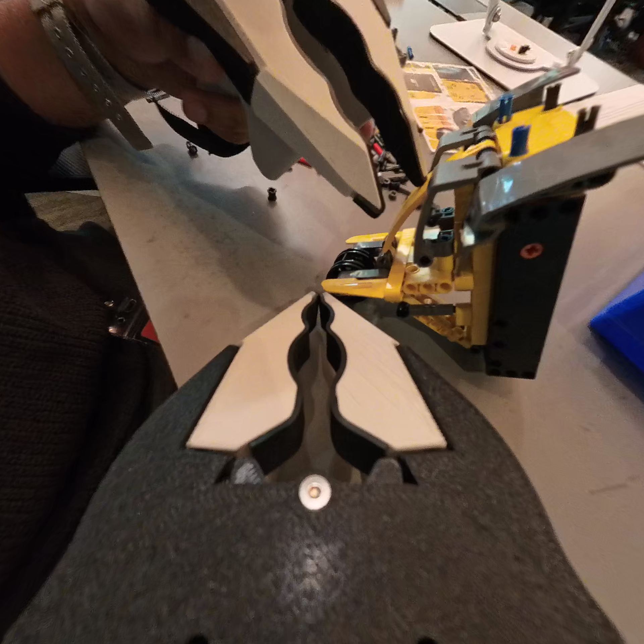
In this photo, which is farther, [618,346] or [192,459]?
[618,346]

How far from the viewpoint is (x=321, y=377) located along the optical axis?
6.52 inches

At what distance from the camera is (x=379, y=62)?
113mm

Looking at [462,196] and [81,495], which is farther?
[81,495]

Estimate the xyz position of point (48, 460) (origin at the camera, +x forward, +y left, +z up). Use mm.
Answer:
(166, 168, -85)

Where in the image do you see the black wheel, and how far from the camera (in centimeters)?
(352,261), 16.7 centimeters

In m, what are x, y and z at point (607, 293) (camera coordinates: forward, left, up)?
(0.223, -0.236, 0.024)

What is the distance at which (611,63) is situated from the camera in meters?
2.356

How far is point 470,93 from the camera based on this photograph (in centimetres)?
34.4

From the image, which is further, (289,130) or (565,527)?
(565,527)

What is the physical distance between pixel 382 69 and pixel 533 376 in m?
0.165

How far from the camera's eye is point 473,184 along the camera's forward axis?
0.303 feet

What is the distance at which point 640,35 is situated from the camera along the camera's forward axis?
2.368 m

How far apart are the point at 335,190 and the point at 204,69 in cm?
12.7

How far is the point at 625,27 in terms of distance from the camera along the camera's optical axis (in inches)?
94.57

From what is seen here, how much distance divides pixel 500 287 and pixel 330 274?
92 millimetres

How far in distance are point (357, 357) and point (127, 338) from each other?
0.256m

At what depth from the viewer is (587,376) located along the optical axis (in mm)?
188
